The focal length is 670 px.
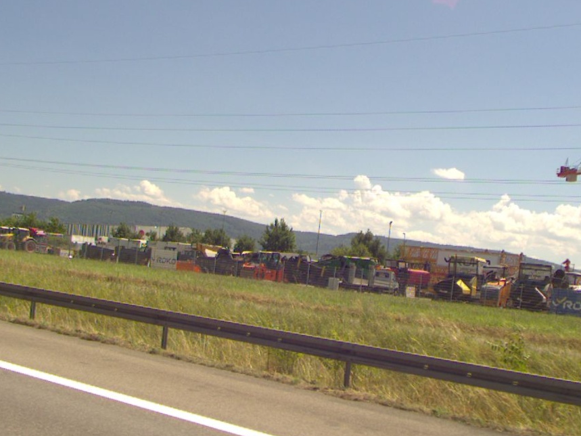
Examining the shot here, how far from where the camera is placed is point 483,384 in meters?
9.20

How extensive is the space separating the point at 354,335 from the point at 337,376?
32.1 inches

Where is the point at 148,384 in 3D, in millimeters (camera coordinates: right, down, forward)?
(-1879, 2114, 8723)

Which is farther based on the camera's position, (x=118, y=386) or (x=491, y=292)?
(x=491, y=292)

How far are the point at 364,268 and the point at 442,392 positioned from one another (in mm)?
51605

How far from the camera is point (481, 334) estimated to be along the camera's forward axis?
16.7m

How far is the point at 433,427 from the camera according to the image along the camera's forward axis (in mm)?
8150

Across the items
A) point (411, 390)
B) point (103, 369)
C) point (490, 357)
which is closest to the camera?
point (103, 369)

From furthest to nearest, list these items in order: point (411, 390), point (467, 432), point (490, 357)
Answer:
point (490, 357), point (411, 390), point (467, 432)

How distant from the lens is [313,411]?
27.1 ft

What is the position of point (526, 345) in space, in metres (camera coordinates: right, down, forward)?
(4.84, 2.51, 13.38)

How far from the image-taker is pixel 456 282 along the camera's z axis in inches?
2124

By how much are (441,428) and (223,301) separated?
10212 mm

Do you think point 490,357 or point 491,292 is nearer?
point 490,357

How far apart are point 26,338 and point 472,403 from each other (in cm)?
799

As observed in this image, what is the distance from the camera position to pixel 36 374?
882 centimetres

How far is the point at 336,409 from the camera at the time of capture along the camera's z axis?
28.1 ft

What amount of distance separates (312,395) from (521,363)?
397 cm

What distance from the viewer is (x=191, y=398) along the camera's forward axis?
317 inches

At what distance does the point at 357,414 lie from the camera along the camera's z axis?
8.45m

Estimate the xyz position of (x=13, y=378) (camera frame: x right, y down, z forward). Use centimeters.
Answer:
(-336, 188, 806)

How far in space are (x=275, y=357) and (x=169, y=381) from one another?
4.42 metres

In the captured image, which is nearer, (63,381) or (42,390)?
(42,390)
